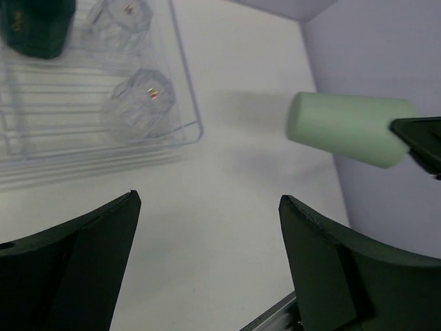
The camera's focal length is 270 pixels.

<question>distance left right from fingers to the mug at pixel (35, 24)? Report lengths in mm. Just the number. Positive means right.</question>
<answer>-204</answer>
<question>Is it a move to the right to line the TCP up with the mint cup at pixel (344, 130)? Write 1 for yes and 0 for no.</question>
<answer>1</answer>
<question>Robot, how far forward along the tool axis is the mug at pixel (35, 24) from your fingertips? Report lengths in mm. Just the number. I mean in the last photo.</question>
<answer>230</answer>
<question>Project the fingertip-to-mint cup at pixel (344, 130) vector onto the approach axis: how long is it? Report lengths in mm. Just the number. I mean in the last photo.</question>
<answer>153</answer>
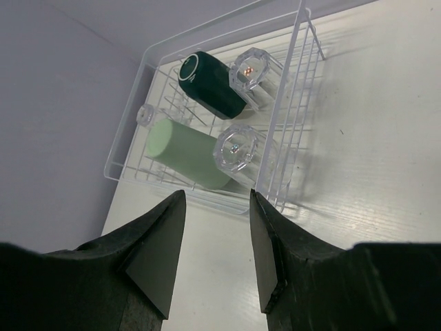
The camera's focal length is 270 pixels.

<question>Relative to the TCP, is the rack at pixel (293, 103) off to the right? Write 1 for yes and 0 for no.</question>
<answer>1</answer>
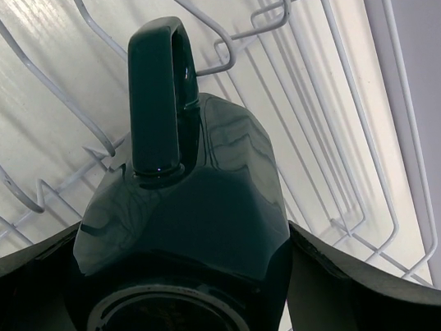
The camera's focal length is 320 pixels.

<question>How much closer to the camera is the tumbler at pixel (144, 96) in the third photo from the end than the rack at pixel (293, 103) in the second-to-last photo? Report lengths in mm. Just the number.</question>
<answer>94</answer>
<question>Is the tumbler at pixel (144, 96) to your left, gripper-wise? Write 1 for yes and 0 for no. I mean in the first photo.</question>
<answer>1</answer>
